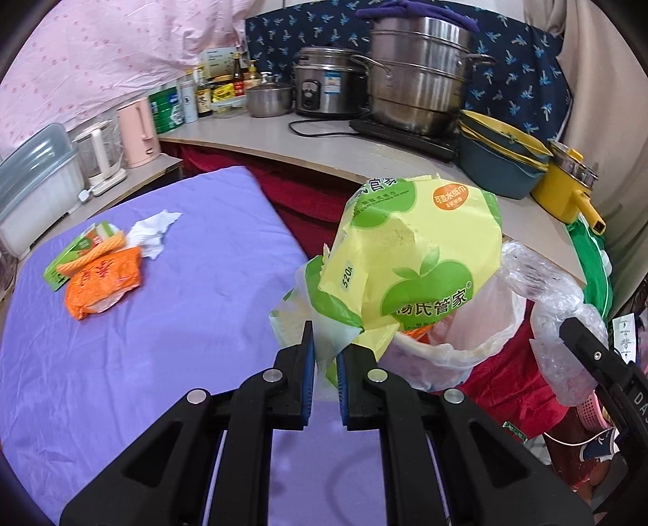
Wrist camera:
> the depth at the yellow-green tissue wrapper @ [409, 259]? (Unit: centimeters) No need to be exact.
It's 11 centimeters away.
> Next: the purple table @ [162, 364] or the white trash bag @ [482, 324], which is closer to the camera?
The purple table is the nearer one.
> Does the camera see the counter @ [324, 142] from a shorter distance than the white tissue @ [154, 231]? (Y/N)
N
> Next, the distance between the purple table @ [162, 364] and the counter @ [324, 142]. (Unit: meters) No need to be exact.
That's roughly 0.55 meters.
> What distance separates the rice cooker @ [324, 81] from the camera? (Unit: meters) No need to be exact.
0.62 meters.
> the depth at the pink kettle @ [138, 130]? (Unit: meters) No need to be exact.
About 0.57 meters.
